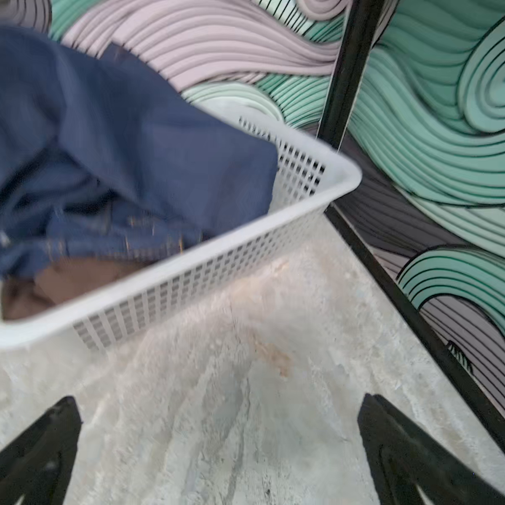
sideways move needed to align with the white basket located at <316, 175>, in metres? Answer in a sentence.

Measured left/right from the fingertips, the white basket located at <316, 175> sits 0.114 metres to the right.

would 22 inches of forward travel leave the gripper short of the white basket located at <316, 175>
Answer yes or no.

No

